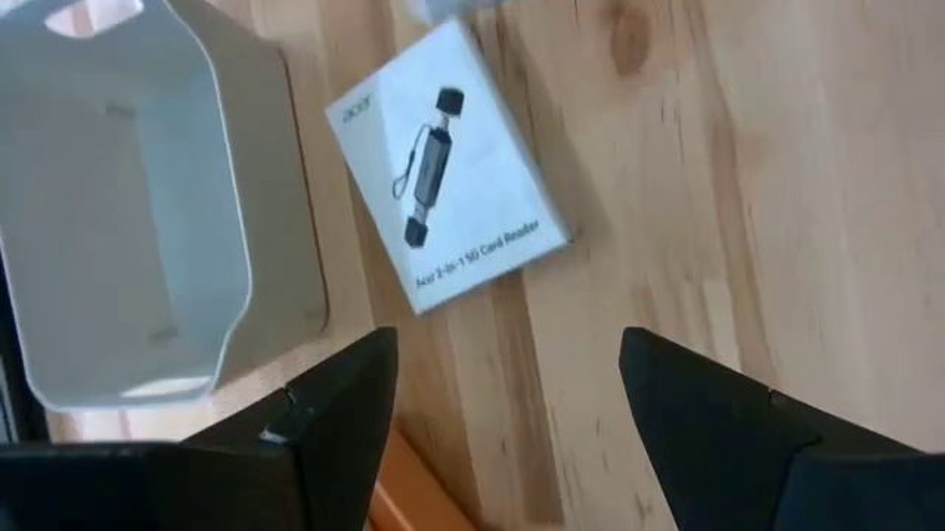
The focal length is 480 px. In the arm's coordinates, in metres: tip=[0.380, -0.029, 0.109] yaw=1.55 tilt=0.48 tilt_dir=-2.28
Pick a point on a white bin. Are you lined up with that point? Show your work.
White bin: at (158, 233)
Spot straight below the gripper: (596, 297)
Gap right in the image ≈ -0.286 m
Gap up in the image ≈ 0.033 m
Image right, in the arm's axes = (cos(yaw), sin(yaw)) = (cos(1.55), sin(1.55)) = (0.021, 1.000)
Image up, in the arm's axes = (-sin(yaw), cos(yaw)) = (-1.000, 0.021)
Move = gap right × image right + gap up × image up = -0.286 × (0.021, 1.000) + 0.033 × (-1.000, 0.021) = (-0.039, -0.285) m
Target = tip + move = (0.380, -0.029) + (-0.039, -0.285) = (0.341, -0.314) m
Distance to move = √((-0.039)² + (-0.285)²) = 0.288 m
Lined up (within 0.02 m)? 0.288 ≥ 0.02, so no
